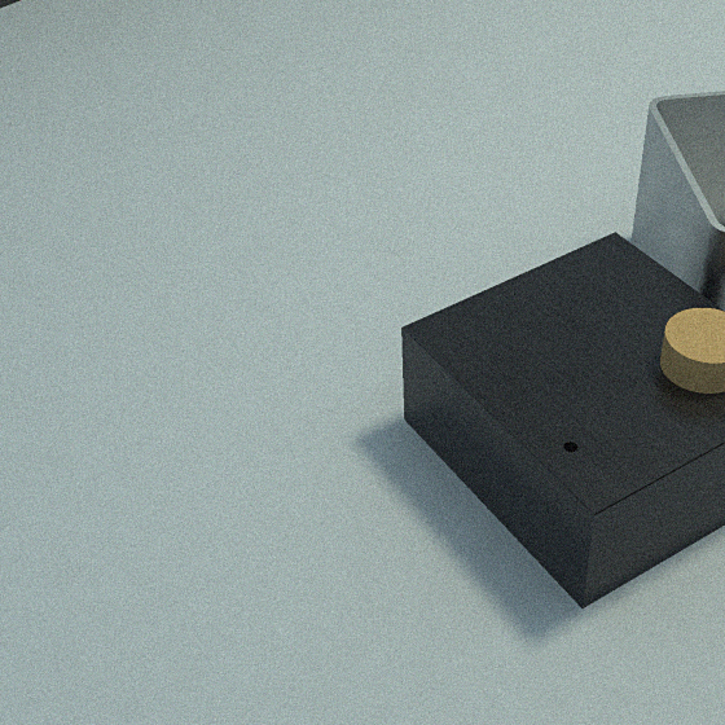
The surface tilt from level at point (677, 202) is 90 degrees.
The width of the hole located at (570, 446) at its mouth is 0.005 meters.
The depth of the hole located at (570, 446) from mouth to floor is 0.005 meters.
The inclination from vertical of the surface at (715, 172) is 0 degrees.
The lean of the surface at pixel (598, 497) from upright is 90 degrees.
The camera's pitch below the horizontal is 42 degrees.
